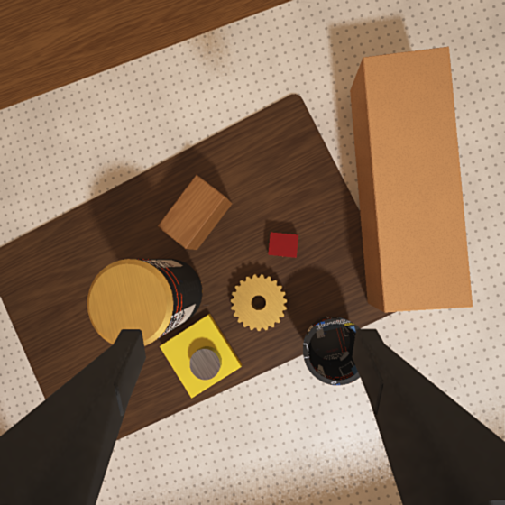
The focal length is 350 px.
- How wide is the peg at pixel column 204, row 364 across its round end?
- 33 mm
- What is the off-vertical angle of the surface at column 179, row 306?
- 0 deg
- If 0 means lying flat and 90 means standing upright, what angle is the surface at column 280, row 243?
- 0 deg
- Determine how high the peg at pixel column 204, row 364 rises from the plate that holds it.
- 11 mm
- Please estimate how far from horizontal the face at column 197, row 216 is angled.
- 0 deg
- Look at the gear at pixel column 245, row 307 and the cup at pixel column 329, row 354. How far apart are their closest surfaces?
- 28 mm
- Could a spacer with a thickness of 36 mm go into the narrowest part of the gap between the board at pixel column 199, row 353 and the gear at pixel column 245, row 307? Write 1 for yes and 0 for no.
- 0
